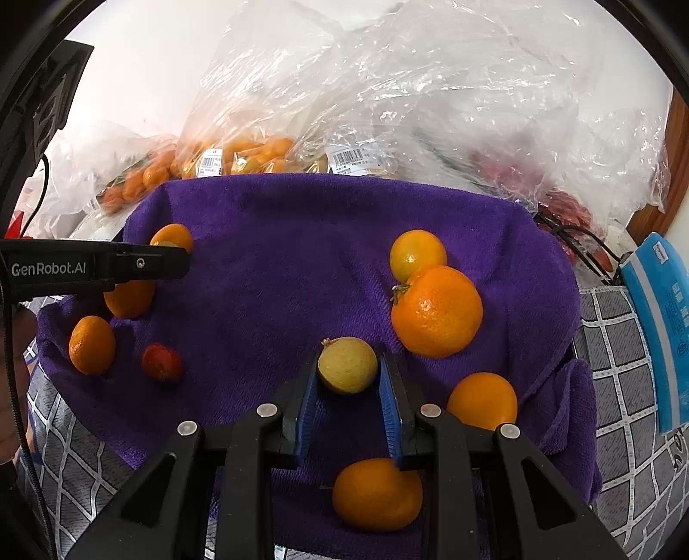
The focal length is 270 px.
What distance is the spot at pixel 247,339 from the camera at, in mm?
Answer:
Somewhere near 134 mm.
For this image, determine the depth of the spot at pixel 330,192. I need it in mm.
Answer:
I'd estimate 181 mm.
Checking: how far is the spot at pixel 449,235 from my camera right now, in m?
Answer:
Roughly 0.169 m.
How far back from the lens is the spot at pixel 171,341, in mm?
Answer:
It's 131 mm away.
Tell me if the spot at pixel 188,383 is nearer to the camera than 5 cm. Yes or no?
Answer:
No.
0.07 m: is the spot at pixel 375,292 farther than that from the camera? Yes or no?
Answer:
Yes.
